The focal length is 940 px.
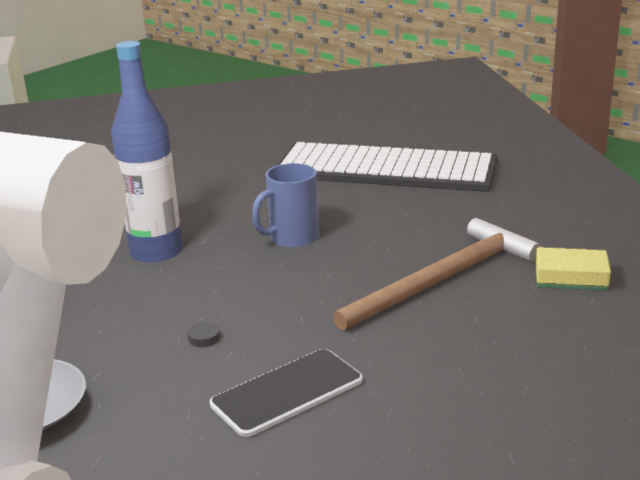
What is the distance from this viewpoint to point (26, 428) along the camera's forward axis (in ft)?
2.194

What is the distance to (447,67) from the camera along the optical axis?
6.797ft

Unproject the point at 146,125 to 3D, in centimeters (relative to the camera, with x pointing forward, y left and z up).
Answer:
(123.7, 22.8, 15.1)

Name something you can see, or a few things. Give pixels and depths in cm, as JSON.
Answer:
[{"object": "cap", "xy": [203, 334], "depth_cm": 112.7}, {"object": "mug", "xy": [290, 205], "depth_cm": 131.3}]

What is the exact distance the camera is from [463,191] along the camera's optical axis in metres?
1.488

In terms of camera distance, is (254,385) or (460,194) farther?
(460,194)

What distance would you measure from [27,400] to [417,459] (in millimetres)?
415

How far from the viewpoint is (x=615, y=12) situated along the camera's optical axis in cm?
323.4

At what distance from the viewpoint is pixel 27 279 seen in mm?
658

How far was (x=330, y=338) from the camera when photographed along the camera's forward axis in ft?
3.704

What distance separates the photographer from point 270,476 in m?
0.917

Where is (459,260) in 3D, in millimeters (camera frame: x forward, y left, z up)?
(1243, -184, -27)

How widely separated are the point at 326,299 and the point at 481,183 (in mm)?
400

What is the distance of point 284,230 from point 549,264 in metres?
0.370

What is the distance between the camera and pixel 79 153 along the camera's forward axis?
65.3 centimetres

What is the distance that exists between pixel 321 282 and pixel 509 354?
0.283m

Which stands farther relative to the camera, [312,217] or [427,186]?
[427,186]

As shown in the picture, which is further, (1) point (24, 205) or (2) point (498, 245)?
(2) point (498, 245)
